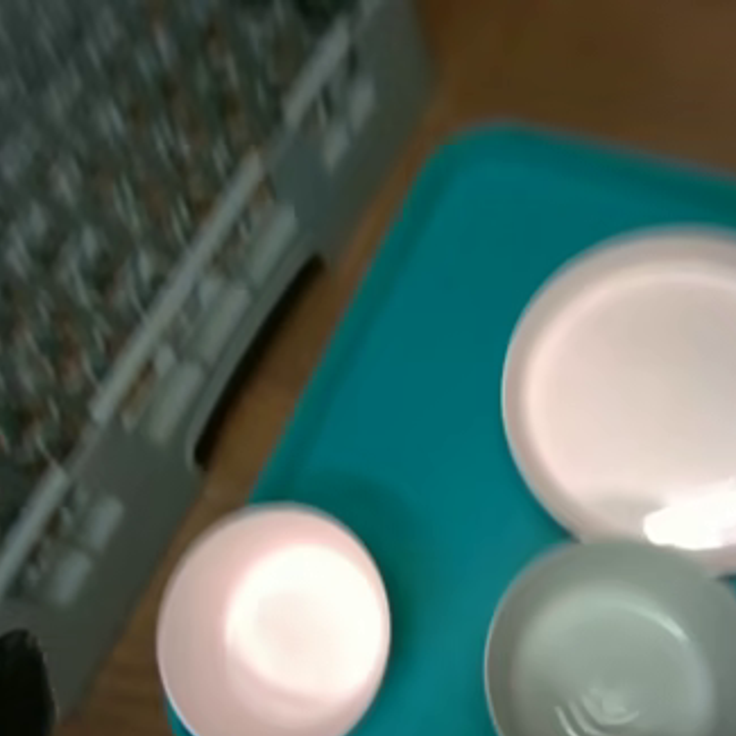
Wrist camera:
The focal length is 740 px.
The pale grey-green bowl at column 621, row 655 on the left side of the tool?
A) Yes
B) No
B
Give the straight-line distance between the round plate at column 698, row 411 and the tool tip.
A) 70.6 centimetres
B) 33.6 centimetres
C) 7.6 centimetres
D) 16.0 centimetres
B
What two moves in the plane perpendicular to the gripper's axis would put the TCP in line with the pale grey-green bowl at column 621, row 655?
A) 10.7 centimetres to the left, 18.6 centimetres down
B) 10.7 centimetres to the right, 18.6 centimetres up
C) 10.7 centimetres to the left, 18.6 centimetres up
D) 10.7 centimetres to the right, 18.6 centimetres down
D
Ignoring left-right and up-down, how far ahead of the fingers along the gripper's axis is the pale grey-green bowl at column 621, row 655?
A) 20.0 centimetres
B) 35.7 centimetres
A
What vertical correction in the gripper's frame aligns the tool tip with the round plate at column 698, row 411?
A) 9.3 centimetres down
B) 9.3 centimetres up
A
